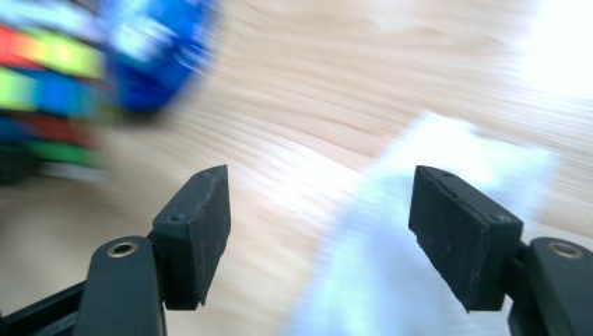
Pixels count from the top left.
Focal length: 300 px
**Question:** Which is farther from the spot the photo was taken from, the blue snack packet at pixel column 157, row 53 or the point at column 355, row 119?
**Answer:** Farther: the blue snack packet at pixel column 157, row 53

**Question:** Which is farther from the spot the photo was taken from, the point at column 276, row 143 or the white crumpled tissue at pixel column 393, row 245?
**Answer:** Farther: the point at column 276, row 143

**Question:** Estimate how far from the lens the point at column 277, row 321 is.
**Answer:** 14.5 centimeters.

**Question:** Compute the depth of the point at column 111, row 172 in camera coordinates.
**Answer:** I'd say 22.8 centimeters.

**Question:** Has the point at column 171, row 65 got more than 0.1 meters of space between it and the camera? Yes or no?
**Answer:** Yes.

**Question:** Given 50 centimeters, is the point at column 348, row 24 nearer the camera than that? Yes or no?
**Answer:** Yes.

